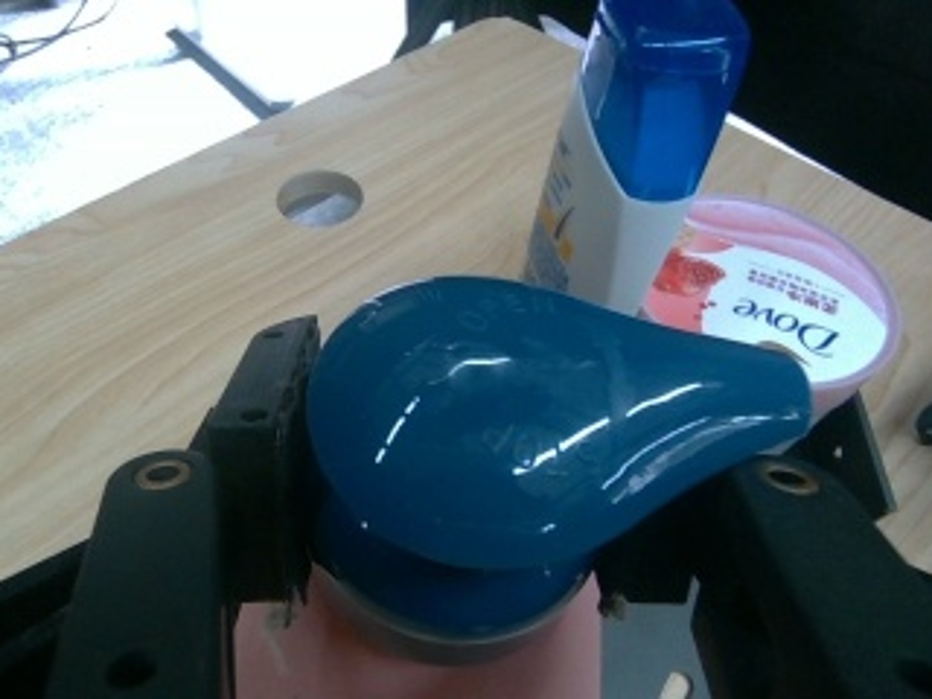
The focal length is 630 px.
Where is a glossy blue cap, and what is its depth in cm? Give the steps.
Pixel: (522, 415)
Edge pixels: (309, 381), (702, 479)
Apparent size = √((702 - 309)² + (479 - 381)²) = 405 px
Physical size ≈ 4.7 cm
Depth = focal length · physical size / apparent size = 630 · 4.7 / 405 = 7.3 cm
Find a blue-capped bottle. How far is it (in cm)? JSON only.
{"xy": [668, 45], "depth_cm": 15.1}
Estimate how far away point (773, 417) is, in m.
0.073
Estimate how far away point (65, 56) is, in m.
1.578
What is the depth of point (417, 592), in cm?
7.8
